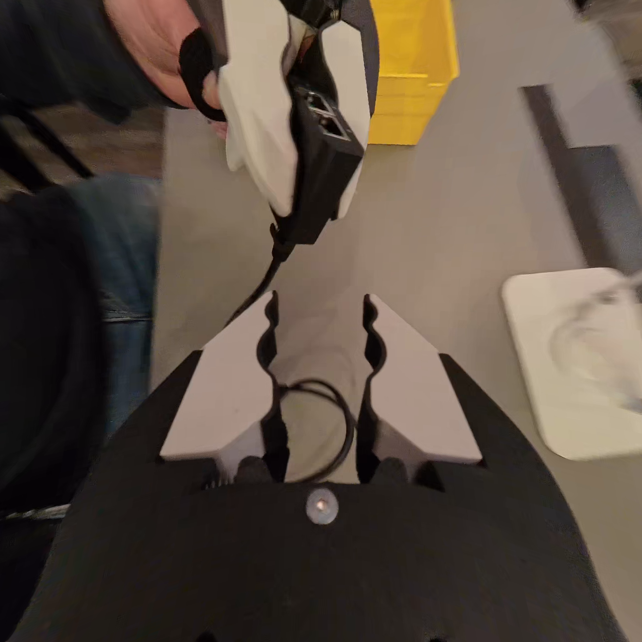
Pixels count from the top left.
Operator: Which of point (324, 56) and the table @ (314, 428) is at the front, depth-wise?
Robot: point (324, 56)
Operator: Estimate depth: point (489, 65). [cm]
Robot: 46.1 centimeters
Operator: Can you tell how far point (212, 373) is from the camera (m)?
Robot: 0.083 meters
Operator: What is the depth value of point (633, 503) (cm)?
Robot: 30.1 centimeters
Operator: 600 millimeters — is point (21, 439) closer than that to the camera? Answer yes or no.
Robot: yes
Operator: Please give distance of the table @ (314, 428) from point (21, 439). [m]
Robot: 0.273 meters
